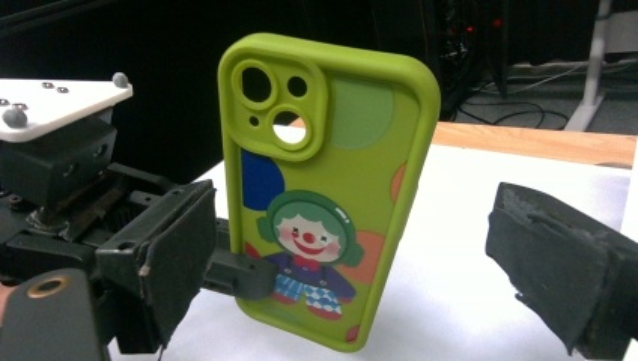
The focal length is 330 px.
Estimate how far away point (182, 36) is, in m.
1.134
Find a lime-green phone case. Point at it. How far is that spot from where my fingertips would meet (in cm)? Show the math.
Where the fingertips would meet: pixel (344, 198), depth ≈ 11.2 cm
Lime-green phone case: pixel (322, 185), depth ≈ 12.4 cm
Ahead = object depth - fingertip depth = 12.4 - 11.2 = 1.2 cm
Right of the fingertips ≈ -0.7 cm
Down from the fingertips ≈ -0.4 cm
Straight-line distance = √(ahead² + right² + down²) = √(1.2² + (-0.7)² + (-0.4)²) = 1.4 cm
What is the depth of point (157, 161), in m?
1.144
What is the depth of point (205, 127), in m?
1.268
